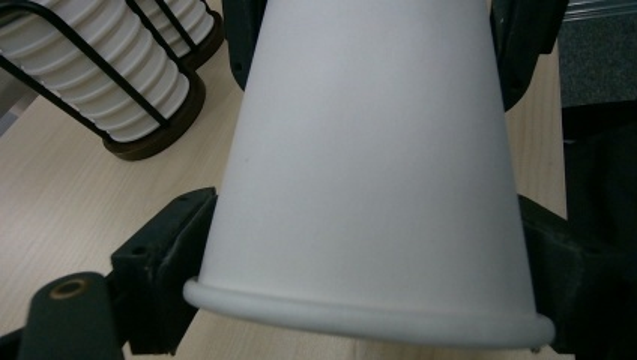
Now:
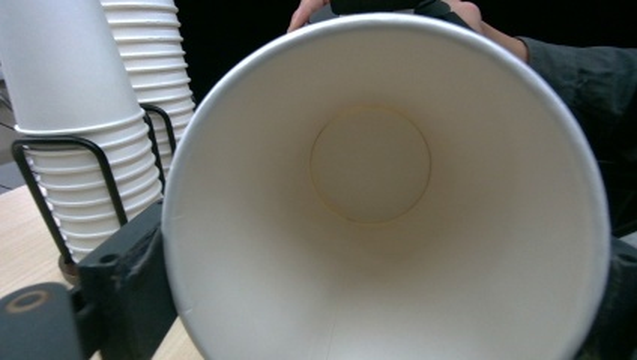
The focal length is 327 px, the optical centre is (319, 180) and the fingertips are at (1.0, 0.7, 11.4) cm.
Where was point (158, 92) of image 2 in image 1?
out of view
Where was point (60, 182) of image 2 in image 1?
[38, 63]
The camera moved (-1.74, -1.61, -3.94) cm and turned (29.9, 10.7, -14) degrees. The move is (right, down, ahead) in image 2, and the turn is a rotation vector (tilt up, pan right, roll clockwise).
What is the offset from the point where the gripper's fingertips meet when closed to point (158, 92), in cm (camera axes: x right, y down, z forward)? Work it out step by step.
In image 1: out of view, so can't triangulate
Depth ≈ 28.7 cm
Right of the camera = (x - centre x) × depth / focal length = (158 - 319) × 28.7 / 327 = -14.1 cm
Down from the camera = (y - centre y) × depth / focal length = (92 - 180) × 28.7 / 327 = -7.7 cm
From the fingertips = (right, down, depth) - fingertips = (-14.1, -7.7, 28.7) - (1.0, 0.7, 11.4) = (-15.1, -8.4, 17.3) cm
Between the fingers? no
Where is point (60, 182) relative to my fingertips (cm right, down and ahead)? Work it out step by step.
In image 1: (38, 63)
Lens distortion: small
Without the rotation = (38, 63) rotated by (-29.9, -10.7, 14) degrees = (-27, 156)
Parallax in x = -27 - 60 = -87 px
Pixels from centre = -27 - 319 = -346 px
Depth = (focal length × move right - pixels from centre × move ahead) / parallax = (327 × (-1.74) - (-346) × (-3.94)) / (-87) = (-568.98 - 1363.24) / (-87) = -1932.22 / (-87) = 22.2 cm
Right of the camera = (x - centre x) × depth / focal length = (60 - 319) × 22.2 / 327 = -17.6 cm
Down from the camera = (y - centre y) × depth / focal length = (182 - 180) × 22.2 / 327 = 0.1 cm
From the fingertips = (right, down, depth) - fingertips = (-17.6, 0.1, 22.2) - (1.0, 0.7, 11.4) = (-18.6, -0.6, 10.8) cm
Between the fingers? no
